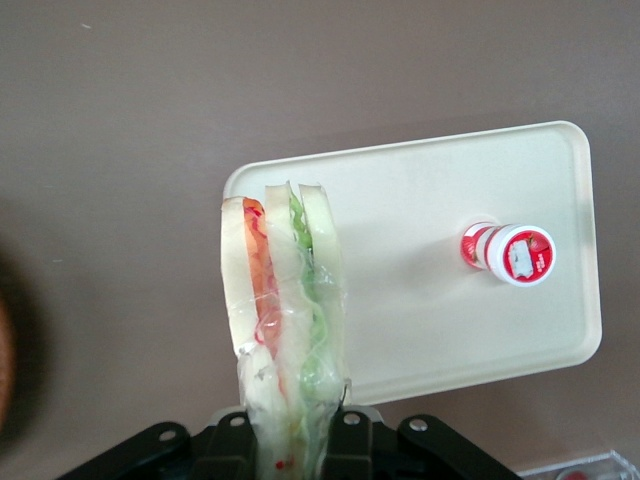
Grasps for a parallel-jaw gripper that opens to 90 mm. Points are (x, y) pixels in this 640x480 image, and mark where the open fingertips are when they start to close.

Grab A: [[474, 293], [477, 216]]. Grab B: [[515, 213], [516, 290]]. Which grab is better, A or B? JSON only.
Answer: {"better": "B", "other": "slips"}

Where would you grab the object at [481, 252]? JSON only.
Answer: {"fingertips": [[498, 291], [516, 214]]}

